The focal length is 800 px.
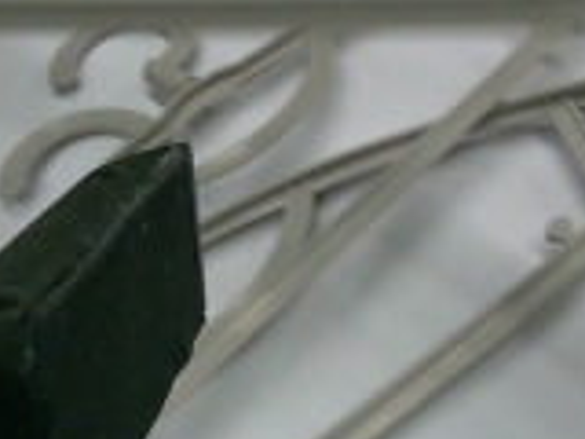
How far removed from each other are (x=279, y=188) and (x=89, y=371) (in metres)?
0.217

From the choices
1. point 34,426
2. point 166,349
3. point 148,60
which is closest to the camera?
point 34,426

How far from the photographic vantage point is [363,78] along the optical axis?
0.328 meters

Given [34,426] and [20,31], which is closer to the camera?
[34,426]

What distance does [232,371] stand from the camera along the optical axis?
263mm

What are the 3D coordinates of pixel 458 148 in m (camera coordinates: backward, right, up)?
(-0.297, 0.063, 0.027)

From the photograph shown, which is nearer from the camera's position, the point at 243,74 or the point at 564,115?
the point at 564,115

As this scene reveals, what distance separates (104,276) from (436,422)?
0.178 meters

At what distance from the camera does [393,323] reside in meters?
0.260

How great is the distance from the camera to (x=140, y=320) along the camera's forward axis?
0.288 feet

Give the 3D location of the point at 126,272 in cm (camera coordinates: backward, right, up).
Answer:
(-8.5, -1.6, -0.5)

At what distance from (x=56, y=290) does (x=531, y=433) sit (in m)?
0.189

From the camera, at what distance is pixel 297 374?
257 millimetres

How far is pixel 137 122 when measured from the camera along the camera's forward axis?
334 mm

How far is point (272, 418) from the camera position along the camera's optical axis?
0.251 meters

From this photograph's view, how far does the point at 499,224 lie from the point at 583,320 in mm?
45

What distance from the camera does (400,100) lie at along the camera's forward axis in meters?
0.318

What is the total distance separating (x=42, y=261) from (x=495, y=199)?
0.223m

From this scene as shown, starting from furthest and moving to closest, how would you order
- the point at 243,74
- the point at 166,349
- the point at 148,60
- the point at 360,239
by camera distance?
the point at 148,60
the point at 243,74
the point at 360,239
the point at 166,349

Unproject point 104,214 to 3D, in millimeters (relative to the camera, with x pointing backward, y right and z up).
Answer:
(-86, -19, 1)

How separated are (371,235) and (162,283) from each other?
0.193 metres

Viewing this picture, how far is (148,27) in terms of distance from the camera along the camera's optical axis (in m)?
0.353

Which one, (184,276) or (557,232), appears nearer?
(184,276)
